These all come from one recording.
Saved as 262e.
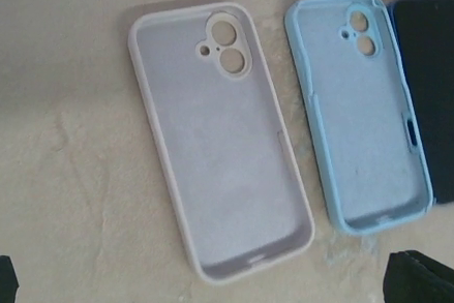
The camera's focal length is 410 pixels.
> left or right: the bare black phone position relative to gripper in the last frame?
right
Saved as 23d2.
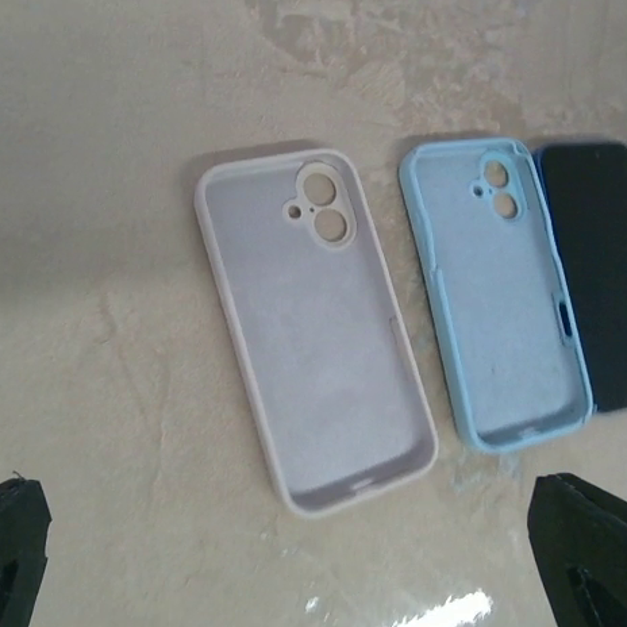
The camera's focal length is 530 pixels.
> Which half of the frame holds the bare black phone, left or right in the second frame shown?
right
